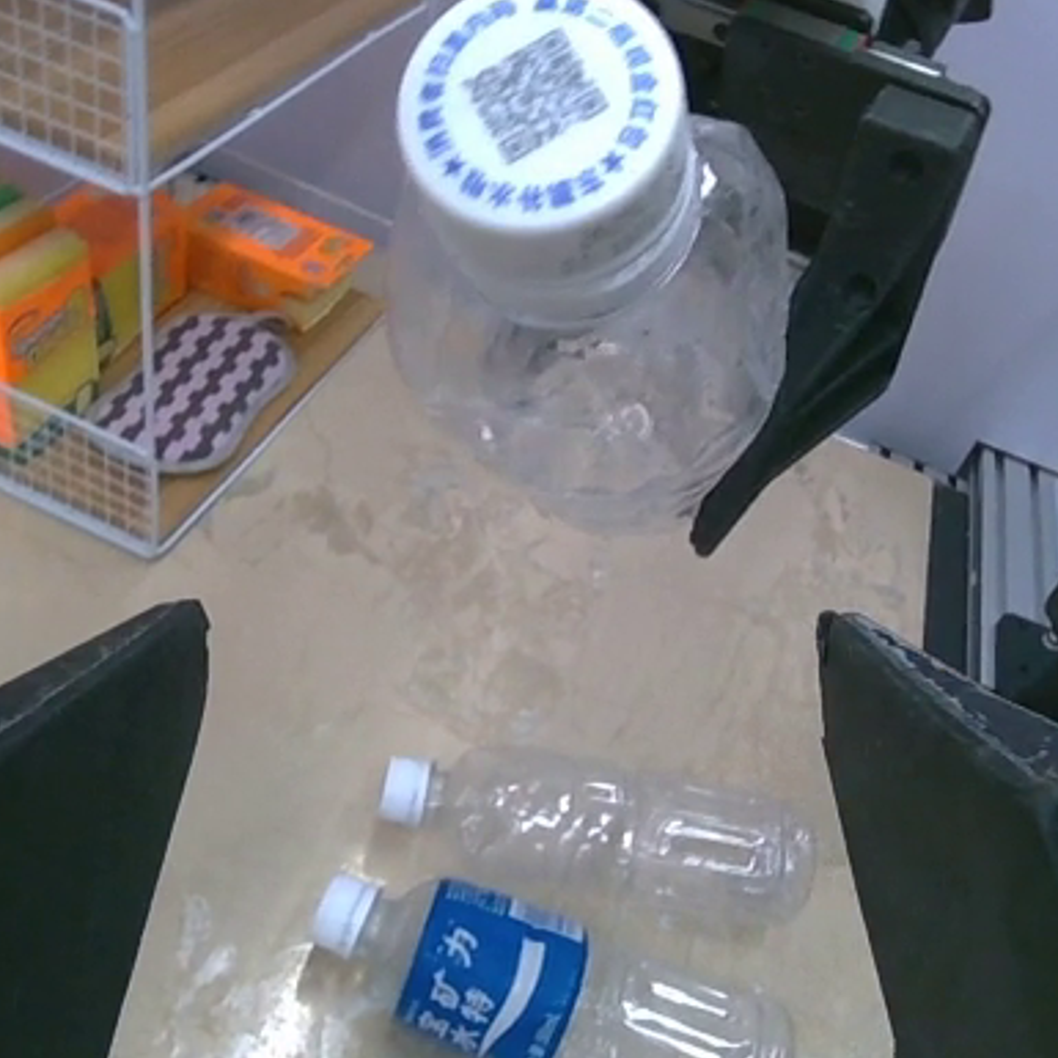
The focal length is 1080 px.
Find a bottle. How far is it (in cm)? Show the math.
Pixel: (534, 817)
Edge pixels: (386, 786), (811, 875)
Apparent size = sqrt((811 - 386)**2 + (875 - 786)**2) = 434 px
Actual size ~ 20.9 cm
Depth = focal length * actual size / apparent size = 1080 * 20.9 / 434 = 52.0 cm
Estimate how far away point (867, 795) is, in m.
0.125
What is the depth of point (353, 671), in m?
0.596
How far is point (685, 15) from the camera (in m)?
0.254
